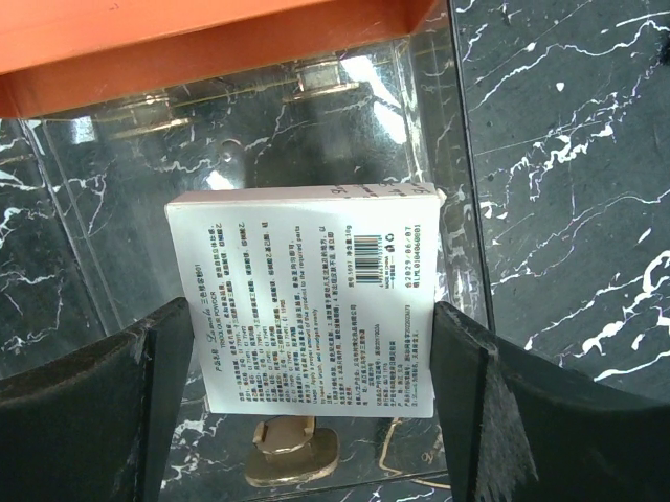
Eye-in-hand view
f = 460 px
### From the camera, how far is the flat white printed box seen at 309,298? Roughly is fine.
About 5in.

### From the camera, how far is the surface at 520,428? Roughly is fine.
About 3in.

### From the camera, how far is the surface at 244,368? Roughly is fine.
About 6in.

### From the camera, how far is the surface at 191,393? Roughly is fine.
About 12in.

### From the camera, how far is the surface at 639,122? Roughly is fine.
About 10in.

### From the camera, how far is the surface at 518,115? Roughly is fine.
About 10in.

